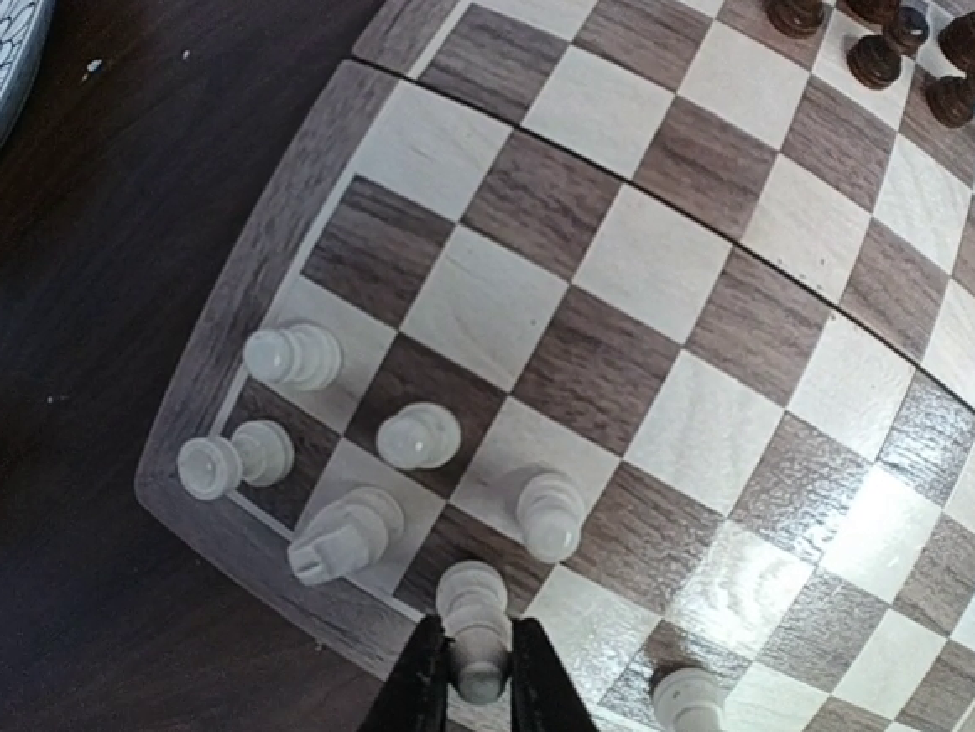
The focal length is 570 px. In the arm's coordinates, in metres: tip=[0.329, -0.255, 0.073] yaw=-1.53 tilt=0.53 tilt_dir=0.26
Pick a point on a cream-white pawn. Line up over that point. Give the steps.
Cream-white pawn: pixel (255, 457)
Spot straight below the gripper: (481, 641)
Error right in the picture ≈ -0.056 m
Error up in the picture ≈ 0.030 m
Picture right, in the arm's axes = (cos(yaw), sin(yaw)) = (cos(-1.53), sin(-1.53)) = (0.041, -0.999)
Picture up, in the arm's axes = (-sin(yaw), cos(yaw)) = (0.999, 0.041)
Move = error right × picture right + error up × picture up = -0.056 × (0.041, -0.999) + 0.030 × (0.999, 0.041) = (0.028, 0.057) m
Goal = tip + move = (0.329, -0.255) + (0.028, 0.057) = (0.357, -0.198) m
Distance to move = √(0.028² + 0.057²) = 0.064 m
Lined up to begin with (within 0.02 m)? 0.064 ≥ 0.02, so no
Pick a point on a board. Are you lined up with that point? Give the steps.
Board: pixel (599, 215)
Spot straight below the gripper: (481, 641)
Error right in the picture ≈ 0.025 m
Error up in the picture ≈ 0.088 m
Picture right, in the arm's axes = (cos(yaw), sin(yaw)) = (cos(-1.53), sin(-1.53)) = (0.041, -0.999)
Picture up, in the arm's axes = (-sin(yaw), cos(yaw)) = (0.999, 0.041)
Move = error right × picture right + error up × picture up = 0.025 × (0.041, -0.999) + 0.088 × (0.999, 0.041) = (0.089, -0.021) m
Goal = tip + move = (0.329, -0.255) + (0.089, -0.021) = (0.418, -0.276) m
Distance to move = √(0.089² + (-0.021)²) = 0.091 m
Lined up (within 0.02 m)? 0.091 ≥ 0.02, so no
